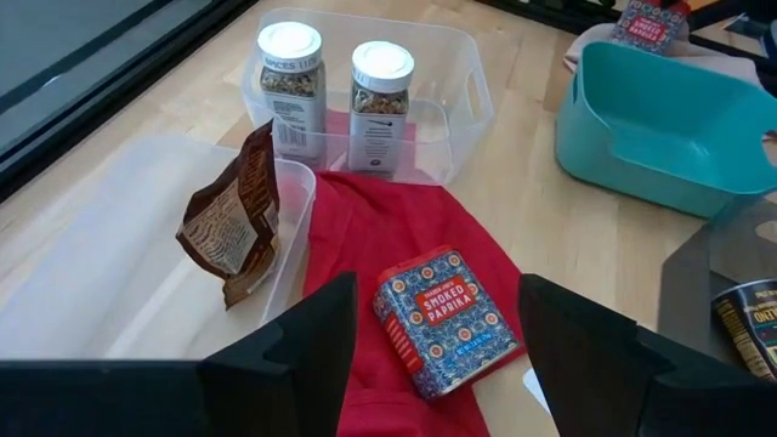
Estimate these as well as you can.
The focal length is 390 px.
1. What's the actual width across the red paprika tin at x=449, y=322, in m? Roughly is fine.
Looks like 0.07 m.
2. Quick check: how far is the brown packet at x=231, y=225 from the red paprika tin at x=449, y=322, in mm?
The distance is about 143 mm.
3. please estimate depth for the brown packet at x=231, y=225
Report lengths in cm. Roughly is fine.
The camera is 23 cm from the brown packet at x=231, y=225.
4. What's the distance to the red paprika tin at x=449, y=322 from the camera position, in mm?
Roughly 242 mm.
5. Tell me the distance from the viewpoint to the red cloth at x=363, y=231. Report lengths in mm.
Estimated at 294 mm.
